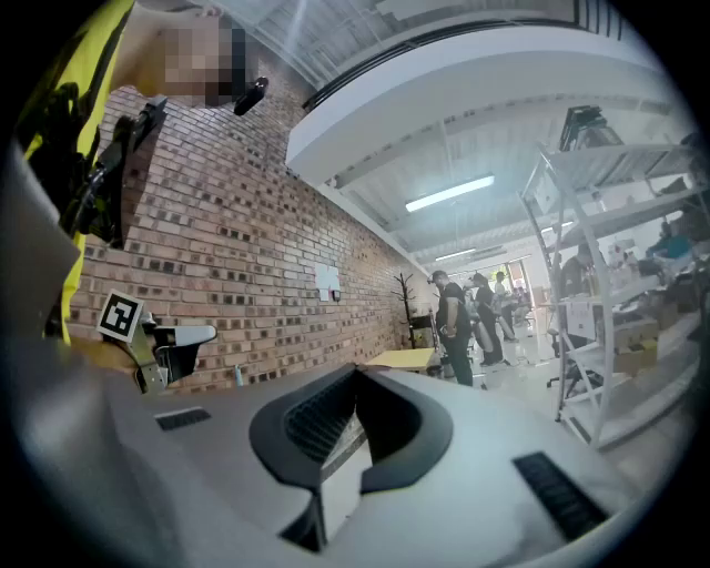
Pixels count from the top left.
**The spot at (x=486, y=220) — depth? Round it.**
2.5 m

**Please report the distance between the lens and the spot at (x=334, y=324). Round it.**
1.3 m

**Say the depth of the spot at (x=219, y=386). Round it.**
0.6 m

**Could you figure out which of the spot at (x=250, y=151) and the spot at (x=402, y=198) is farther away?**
the spot at (x=402, y=198)

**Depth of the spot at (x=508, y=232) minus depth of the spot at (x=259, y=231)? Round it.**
1.6 m

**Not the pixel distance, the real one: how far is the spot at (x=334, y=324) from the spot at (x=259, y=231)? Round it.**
0.9 m

